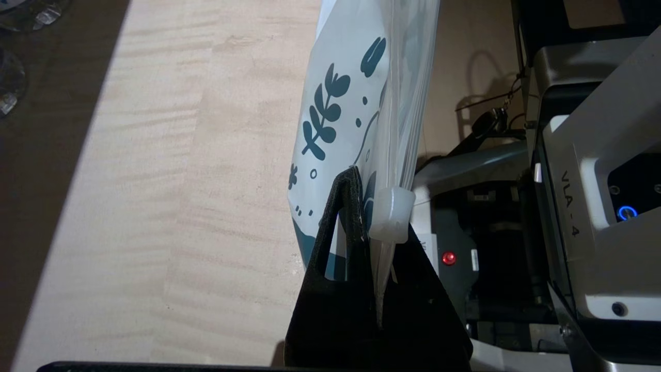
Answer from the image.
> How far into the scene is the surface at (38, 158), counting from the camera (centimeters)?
22.3 cm
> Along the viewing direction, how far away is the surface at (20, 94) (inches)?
9.4 in
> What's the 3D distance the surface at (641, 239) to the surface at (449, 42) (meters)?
1.169 m
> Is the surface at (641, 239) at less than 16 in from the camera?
Yes
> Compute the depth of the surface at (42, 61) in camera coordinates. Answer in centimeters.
25.1 cm
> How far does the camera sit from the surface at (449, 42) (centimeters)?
121.9 cm
